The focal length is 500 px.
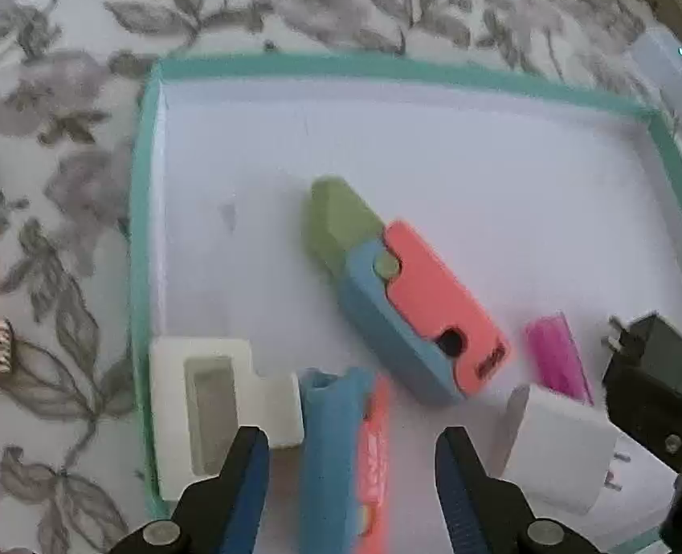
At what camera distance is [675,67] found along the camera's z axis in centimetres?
29.8

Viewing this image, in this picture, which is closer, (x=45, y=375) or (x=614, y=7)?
(x=45, y=375)

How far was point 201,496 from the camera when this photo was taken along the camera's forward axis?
86 mm

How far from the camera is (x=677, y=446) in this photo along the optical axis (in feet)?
0.344

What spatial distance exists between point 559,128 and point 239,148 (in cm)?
18.2

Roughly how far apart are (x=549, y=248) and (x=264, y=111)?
0.500 feet

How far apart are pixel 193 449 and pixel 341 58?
0.562 ft

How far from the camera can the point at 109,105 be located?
211 mm

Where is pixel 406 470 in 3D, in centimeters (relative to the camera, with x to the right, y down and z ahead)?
(2.5, 7.4, 17.8)

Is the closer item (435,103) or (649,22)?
(435,103)

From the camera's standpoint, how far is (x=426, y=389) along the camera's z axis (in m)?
0.178

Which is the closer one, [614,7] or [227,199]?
[227,199]

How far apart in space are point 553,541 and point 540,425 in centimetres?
10.2

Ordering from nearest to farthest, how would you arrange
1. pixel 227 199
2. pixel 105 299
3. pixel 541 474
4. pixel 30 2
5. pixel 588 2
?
pixel 541 474 < pixel 105 299 < pixel 227 199 < pixel 30 2 < pixel 588 2

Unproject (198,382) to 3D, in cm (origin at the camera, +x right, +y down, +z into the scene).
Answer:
(-4.5, 3.3, 14.8)

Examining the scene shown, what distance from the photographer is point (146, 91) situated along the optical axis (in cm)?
17.8

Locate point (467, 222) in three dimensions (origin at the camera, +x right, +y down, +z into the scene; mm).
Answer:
(59, -26, 223)

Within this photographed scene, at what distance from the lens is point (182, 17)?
239 millimetres

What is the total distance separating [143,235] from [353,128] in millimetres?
112

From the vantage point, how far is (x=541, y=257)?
8.89 inches

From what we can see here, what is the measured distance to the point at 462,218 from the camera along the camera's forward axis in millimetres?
223

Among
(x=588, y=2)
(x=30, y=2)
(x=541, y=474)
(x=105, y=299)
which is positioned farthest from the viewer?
(x=588, y=2)

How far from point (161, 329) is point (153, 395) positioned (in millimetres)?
40
